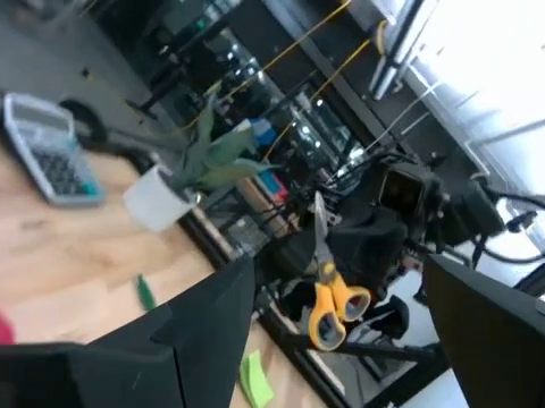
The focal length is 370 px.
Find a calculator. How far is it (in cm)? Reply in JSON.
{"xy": [39, 122], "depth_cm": 48.9}
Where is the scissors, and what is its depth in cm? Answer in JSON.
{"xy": [341, 299], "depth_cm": 36.0}
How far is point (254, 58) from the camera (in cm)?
455.1
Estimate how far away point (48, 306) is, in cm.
34.1
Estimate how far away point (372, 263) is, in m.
0.341
